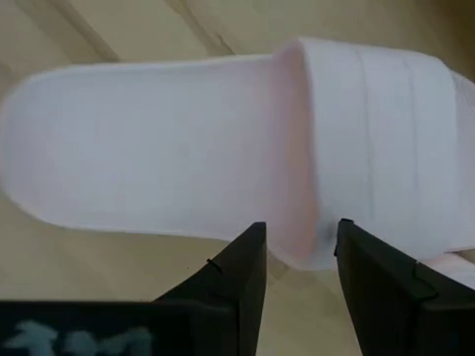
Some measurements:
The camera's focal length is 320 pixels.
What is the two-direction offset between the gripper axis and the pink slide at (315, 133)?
0.7 centimetres right / 3.0 centimetres up
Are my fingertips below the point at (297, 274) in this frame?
no
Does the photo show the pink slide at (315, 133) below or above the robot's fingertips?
above
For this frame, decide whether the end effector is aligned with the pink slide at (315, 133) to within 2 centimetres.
no
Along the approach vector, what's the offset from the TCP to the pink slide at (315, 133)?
2.3 centimetres
